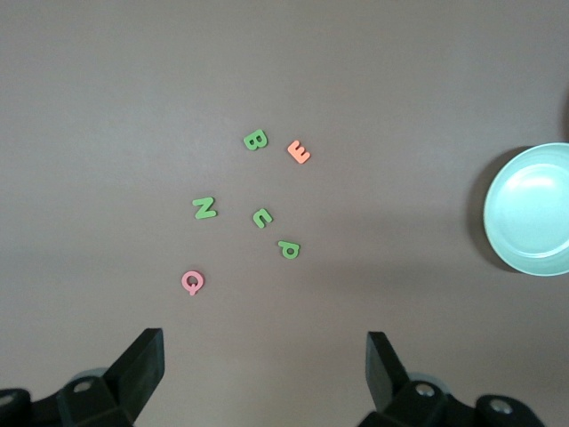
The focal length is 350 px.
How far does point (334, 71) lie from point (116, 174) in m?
0.363

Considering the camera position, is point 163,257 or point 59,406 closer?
point 59,406

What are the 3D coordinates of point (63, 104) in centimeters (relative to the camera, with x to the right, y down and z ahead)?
(-33.3, -16.8, 50.9)

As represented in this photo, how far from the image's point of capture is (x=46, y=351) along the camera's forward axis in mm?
552

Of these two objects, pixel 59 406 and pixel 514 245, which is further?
pixel 514 245

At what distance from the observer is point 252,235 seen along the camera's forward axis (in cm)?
53.4

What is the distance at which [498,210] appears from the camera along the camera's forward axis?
526mm

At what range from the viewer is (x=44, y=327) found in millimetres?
548

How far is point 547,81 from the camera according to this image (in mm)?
511

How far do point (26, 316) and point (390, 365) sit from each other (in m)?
0.630

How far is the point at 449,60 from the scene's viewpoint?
50.6 centimetres

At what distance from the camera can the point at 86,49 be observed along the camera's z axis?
19.69 inches

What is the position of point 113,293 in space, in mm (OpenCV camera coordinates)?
(-275, 120, 542)

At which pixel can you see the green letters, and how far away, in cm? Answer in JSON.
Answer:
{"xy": [261, 218], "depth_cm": 53.1}

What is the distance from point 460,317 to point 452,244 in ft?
0.396

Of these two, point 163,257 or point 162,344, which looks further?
point 163,257

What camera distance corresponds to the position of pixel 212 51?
1.647 feet

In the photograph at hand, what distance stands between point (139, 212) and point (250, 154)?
19.3cm
